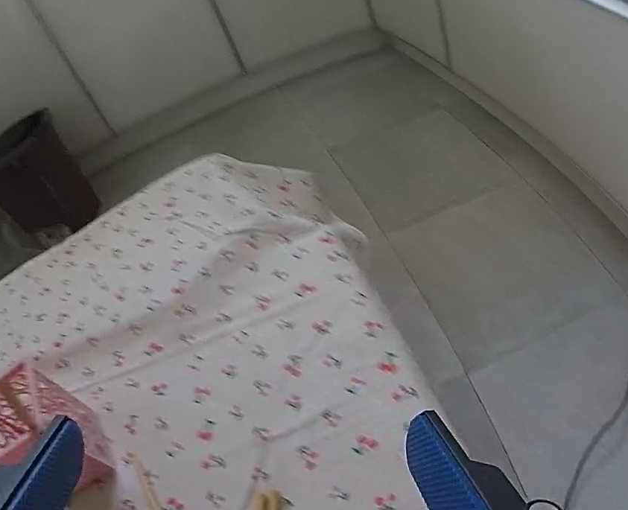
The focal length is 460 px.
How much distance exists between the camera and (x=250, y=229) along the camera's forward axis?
0.475m

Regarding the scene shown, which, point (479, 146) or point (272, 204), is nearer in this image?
point (272, 204)

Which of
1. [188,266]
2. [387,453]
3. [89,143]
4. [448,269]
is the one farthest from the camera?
[89,143]

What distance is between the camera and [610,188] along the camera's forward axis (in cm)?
60.6

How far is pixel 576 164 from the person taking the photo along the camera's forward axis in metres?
0.672

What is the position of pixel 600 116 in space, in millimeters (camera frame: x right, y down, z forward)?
(426, -210, 558)

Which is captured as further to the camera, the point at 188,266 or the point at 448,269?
the point at 448,269

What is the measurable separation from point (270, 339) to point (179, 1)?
0.996 metres

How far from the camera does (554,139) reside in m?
0.708

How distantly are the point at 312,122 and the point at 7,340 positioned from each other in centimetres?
85.6

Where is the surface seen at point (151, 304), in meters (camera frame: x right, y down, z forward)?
(-0.161, 0.048, 0.435)

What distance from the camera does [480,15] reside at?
72.4cm

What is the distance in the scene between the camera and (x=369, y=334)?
36.3 cm

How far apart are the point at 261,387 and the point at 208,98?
1062 millimetres

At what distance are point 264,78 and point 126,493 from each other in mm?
1161

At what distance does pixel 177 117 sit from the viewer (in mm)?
1231

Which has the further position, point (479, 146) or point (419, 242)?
point (479, 146)

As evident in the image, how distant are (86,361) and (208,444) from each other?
17.9 cm

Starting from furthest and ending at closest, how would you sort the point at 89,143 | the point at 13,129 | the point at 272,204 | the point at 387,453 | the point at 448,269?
the point at 89,143, the point at 13,129, the point at 448,269, the point at 272,204, the point at 387,453

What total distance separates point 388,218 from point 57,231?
0.750 m

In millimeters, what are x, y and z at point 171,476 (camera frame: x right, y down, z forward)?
(-108, 173, 317)

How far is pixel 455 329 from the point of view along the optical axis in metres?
0.639

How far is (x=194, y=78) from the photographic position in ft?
3.840
